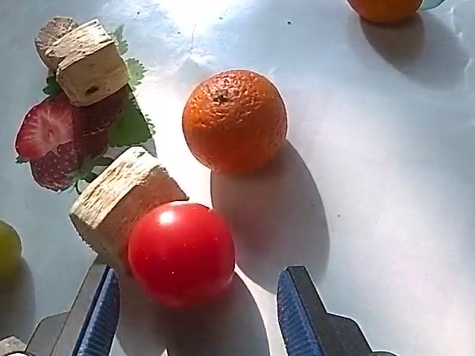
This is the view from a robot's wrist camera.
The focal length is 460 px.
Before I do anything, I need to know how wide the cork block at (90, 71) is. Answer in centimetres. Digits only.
3.0

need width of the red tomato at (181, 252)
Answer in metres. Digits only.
0.031

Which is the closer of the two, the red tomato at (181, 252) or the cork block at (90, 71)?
red tomato

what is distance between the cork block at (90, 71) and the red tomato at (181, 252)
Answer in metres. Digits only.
0.097

